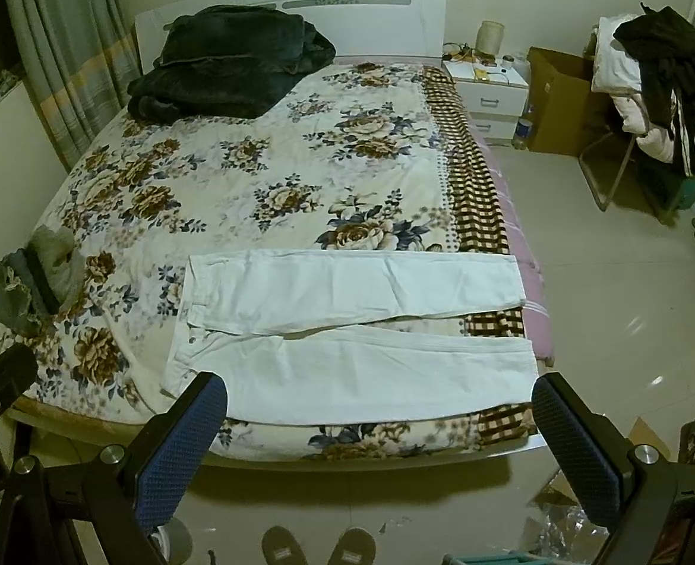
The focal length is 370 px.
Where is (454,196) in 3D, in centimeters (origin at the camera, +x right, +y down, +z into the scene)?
(29.6, -23.9, 96.6)

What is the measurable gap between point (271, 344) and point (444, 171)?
27.67 inches

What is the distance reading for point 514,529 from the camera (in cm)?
85.3

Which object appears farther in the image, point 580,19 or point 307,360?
point 580,19

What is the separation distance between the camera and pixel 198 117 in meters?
1.30

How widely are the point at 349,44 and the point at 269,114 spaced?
0.73 metres

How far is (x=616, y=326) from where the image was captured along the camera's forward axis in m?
1.23

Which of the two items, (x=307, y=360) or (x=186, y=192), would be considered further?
(x=186, y=192)

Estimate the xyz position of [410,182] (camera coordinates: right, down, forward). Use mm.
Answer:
(178, -287, 1015)

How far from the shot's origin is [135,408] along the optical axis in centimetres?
69.5

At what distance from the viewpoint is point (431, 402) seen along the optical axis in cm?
68.5

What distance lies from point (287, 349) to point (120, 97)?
1.83 meters

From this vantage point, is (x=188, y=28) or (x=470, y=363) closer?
(x=470, y=363)

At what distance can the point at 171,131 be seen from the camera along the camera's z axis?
4.115 ft

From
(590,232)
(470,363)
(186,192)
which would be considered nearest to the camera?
(470,363)

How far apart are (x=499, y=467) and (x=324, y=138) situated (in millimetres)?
1226

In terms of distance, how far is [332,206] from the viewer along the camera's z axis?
0.98m

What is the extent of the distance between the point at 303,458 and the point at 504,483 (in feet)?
2.23

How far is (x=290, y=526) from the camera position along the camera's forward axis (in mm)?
896

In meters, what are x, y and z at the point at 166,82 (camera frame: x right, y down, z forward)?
(-0.769, -0.806, 1.210)

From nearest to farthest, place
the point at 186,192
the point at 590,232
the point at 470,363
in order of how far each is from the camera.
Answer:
1. the point at 470,363
2. the point at 186,192
3. the point at 590,232

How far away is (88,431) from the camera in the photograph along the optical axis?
709mm

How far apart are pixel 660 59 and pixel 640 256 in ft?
3.31
